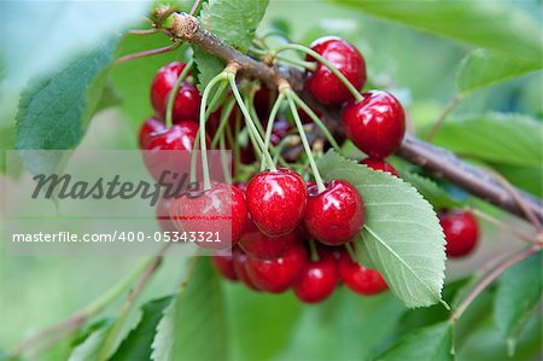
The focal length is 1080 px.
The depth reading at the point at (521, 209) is 40.5 centimetres.
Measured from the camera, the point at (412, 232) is 32.8 centimetres away.
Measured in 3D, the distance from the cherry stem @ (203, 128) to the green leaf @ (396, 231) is 6.7 centimetres.
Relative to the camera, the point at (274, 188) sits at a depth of 31.6 centimetres.
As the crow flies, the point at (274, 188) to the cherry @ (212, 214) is 2.1 centimetres.
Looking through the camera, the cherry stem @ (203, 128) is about 32.0 centimetres away.
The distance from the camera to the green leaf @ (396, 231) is 33.0 centimetres.
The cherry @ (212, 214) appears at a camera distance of 32.2 centimetres.
